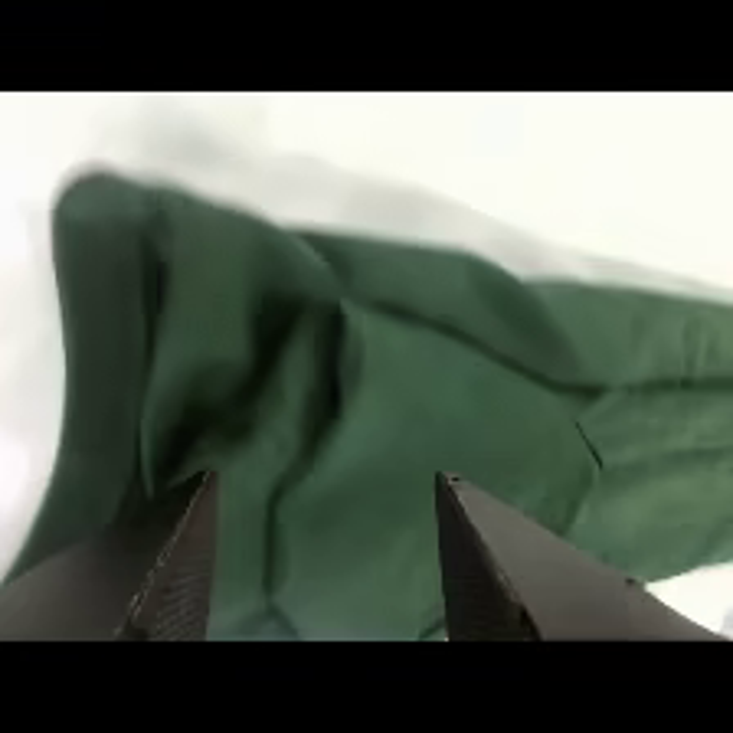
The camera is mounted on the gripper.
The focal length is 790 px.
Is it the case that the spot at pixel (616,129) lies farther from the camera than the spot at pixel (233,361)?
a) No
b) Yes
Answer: b) Yes
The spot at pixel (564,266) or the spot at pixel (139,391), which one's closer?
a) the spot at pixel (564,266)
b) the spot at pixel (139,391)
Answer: b) the spot at pixel (139,391)
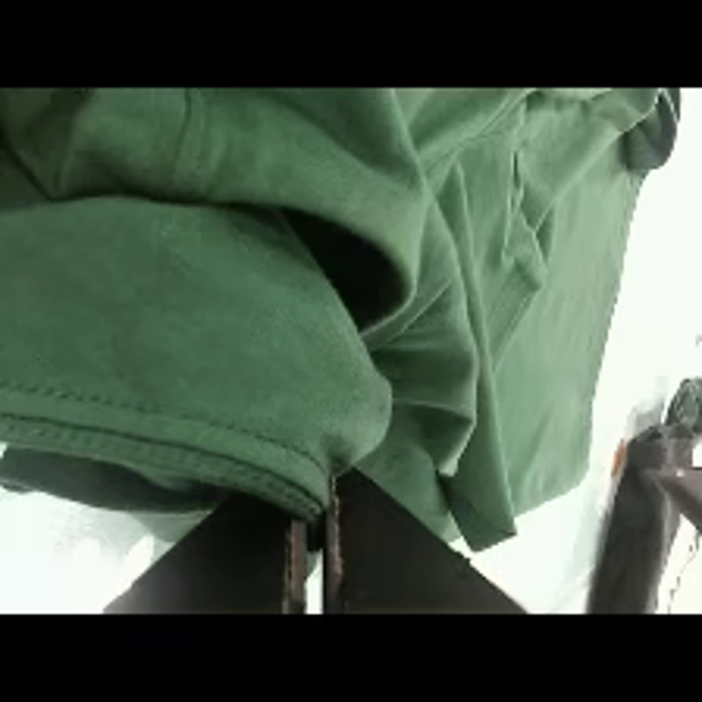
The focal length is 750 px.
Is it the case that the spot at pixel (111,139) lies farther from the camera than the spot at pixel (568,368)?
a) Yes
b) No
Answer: b) No
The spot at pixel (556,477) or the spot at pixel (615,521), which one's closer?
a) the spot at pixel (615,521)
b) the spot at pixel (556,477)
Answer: b) the spot at pixel (556,477)
